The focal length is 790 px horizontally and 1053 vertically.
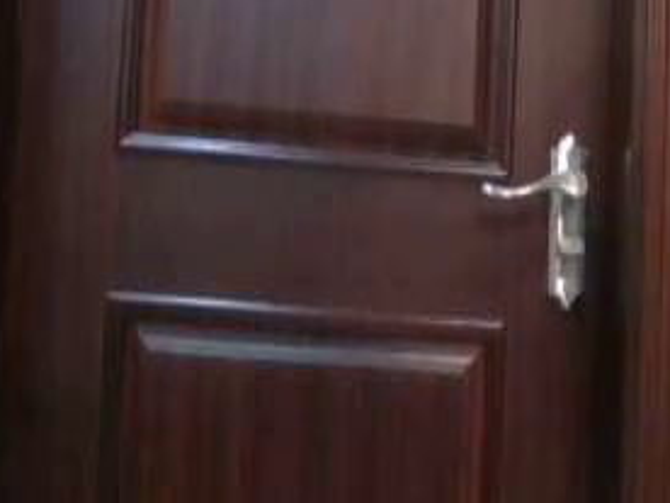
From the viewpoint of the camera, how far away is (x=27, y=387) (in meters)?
0.932

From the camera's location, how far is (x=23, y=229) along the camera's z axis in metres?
0.947

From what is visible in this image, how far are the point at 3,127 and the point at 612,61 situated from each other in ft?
2.256

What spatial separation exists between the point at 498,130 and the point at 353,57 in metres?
0.182

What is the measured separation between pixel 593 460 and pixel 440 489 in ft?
0.582

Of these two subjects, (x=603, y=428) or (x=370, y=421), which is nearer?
(x=603, y=428)

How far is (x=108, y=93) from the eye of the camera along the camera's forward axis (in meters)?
0.953

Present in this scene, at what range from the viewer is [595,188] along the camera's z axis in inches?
34.83

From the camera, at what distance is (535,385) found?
0.877 m

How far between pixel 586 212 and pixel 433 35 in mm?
238

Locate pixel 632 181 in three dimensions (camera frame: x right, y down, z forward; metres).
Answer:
(0.322, -0.058, 0.808)

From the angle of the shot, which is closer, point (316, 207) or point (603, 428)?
point (603, 428)

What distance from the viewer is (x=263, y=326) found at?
915 mm

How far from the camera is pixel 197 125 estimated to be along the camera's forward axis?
942mm

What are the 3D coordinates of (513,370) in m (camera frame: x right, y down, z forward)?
(0.208, 0.103, 0.881)

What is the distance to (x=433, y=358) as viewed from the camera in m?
0.893

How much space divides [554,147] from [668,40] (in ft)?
0.538

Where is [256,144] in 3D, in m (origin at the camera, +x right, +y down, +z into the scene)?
(-0.085, -0.092, 0.934)

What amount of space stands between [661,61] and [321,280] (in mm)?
415

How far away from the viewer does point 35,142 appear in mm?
954
